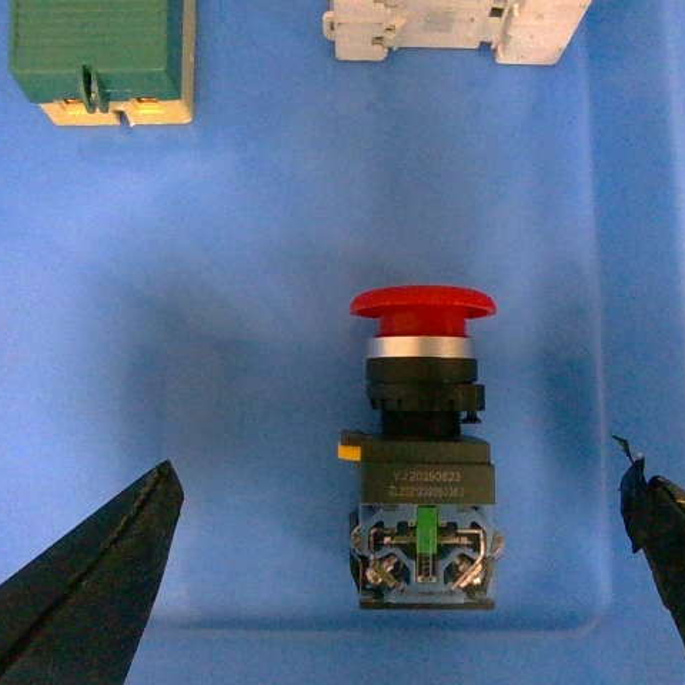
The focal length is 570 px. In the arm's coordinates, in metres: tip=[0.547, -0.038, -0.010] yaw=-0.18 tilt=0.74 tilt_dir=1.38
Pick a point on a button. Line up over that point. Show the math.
Button: pixel (421, 443)
Where the gripper would land: (382, 471)
Offset right in the image: about 0.010 m
Offset up in the image: about 0.007 m
Image right, in the arm's axes = (cos(yaw), sin(yaw)) = (cos(-0.18), sin(-0.18)) = (0.984, -0.179)
Image up, in the arm's axes = (-sin(yaw), cos(yaw)) = (0.179, 0.984)
Move = offset right * image right + offset up * image up = 0.010 * (0.984, -0.179) + 0.007 * (0.179, 0.984) = (0.011, 0.005) m
Target = tip + move = (0.547, -0.038) + (0.011, 0.005) = (0.558, -0.033) m
Length of the move = sqrt(0.011^2 + 0.005^2) = 0.012 m
Lined up before the move (within 0.02 m)? 0.012 < 0.02, so yes
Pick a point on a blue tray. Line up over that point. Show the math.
Blue tray: pixel (179, 357)
Where the gripper would land: (382, 471)
Offset right in the image: about -0.058 m
Offset up in the image: about 0.032 m
Image right, in the arm's axes = (cos(yaw), sin(yaw)) = (cos(-0.18), sin(-0.18)) = (0.984, -0.179)
Image up, in the arm's axes = (-sin(yaw), cos(yaw)) = (0.179, 0.984)
Move = offset right * image right + offset up * image up = -0.058 * (0.984, -0.179) + 0.032 * (0.179, 0.984) = (-0.051, 0.042) m
Target = tip + move = (0.547, -0.038) + (-0.051, 0.042) = (0.496, 0.004) m
Length of the move = sqrt((-0.051)^2 + 0.042^2) = 0.066 m
Lined up before the move (within 0.02 m)? 0.066 >= 0.02, so no
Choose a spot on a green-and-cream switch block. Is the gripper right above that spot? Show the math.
Green-and-cream switch block: pixel (100, 57)
Where the gripper would land: (382, 471)
Offset right in the image: about -0.076 m
Offset up in the image: about 0.105 m
Image right, in the arm's axes = (cos(yaw), sin(yaw)) = (cos(-0.18), sin(-0.18)) = (0.984, -0.179)
Image up, in the arm's axes = (-sin(yaw), cos(yaw)) = (0.179, 0.984)
Move = offset right * image right + offset up * image up = -0.076 * (0.984, -0.179) + 0.105 * (0.179, 0.984) = (-0.056, 0.117) m
Target = tip + move = (0.547, -0.038) + (-0.056, 0.117) = (0.491, 0.079) m
Length of the move = sqrt((-0.056)^2 + 0.117^2) = 0.130 m
Lined up (within 0.02 m)? 0.130 >= 0.02, so no
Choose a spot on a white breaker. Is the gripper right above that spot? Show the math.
White breaker: pixel (457, 26)
Where the gripper would land: (382, 471)
Offset right in the image: about 0.024 m
Offset up in the image: about 0.136 m
Image right, in the arm's axes = (cos(yaw), sin(yaw)) = (cos(-0.18), sin(-0.18)) = (0.984, -0.179)
Image up, in the arm's axes = (-sin(yaw), cos(yaw)) = (0.179, 0.984)
Move = offset right * image right + offset up * image up = 0.024 * (0.984, -0.179) + 0.136 * (0.179, 0.984) = (0.048, 0.130) m
Target = tip + move = (0.547, -0.038) + (0.048, 0.130) = (0.595, 0.092) m
Length of the move = sqrt(0.048^2 + 0.130^2) = 0.139 m
Lined up (within 0.02 m)? 0.139 >= 0.02, so no
